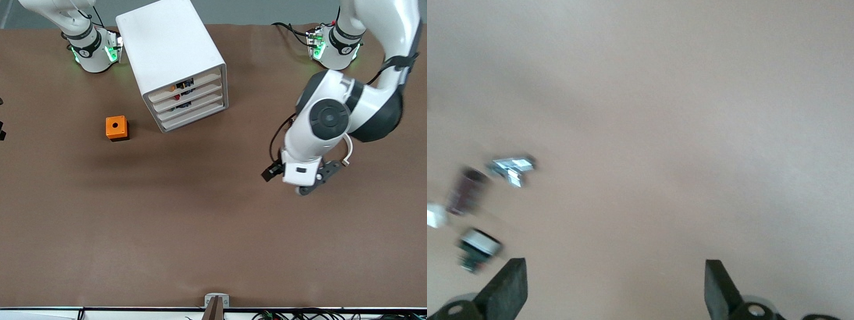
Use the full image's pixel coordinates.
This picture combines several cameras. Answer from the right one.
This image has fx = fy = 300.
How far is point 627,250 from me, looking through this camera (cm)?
roughly 44.0 centimeters

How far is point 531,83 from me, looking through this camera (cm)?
roughly 38.8 centimeters

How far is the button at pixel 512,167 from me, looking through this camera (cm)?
roughly 39.5 centimeters

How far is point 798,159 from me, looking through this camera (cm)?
roughly 40.1 centimeters

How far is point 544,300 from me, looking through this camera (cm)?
roughly 46.5 centimeters

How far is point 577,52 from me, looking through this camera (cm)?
roughly 37.8 centimeters

